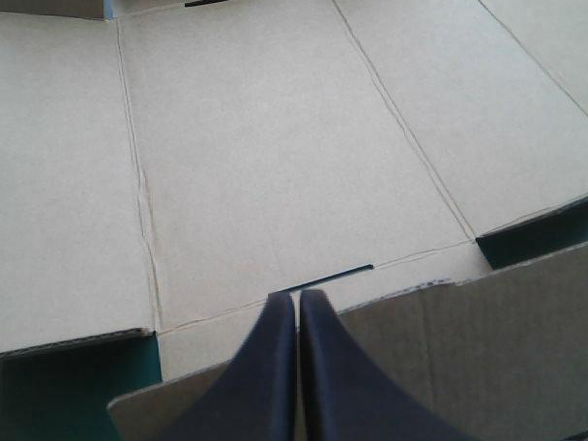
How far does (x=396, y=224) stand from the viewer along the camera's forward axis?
0.28m

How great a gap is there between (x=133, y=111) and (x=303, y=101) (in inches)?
4.79

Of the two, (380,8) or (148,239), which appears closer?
(148,239)

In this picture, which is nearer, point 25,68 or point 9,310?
point 9,310

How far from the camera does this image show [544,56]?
355 mm

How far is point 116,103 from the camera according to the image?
34.4 cm

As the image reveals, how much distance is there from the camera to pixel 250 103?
341 millimetres

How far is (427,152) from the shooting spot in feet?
1.02

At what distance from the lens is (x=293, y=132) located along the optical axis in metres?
0.32

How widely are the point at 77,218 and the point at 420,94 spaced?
9.55 inches

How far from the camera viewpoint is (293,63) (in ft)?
1.19

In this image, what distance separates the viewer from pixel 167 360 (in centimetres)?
24.5

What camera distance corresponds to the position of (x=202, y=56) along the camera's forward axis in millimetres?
371

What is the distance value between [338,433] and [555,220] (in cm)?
26.1

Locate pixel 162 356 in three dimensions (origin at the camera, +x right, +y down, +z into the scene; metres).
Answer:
(-0.066, 0.069, 0.246)

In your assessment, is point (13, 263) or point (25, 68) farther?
point (25, 68)

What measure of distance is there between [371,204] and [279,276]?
7.2cm

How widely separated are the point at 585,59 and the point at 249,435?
39.0 centimetres

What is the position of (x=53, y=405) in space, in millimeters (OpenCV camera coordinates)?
(-116, 89, 236)

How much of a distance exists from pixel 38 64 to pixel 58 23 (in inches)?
2.08

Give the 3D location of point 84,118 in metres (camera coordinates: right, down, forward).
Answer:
(-0.148, -0.072, 0.337)
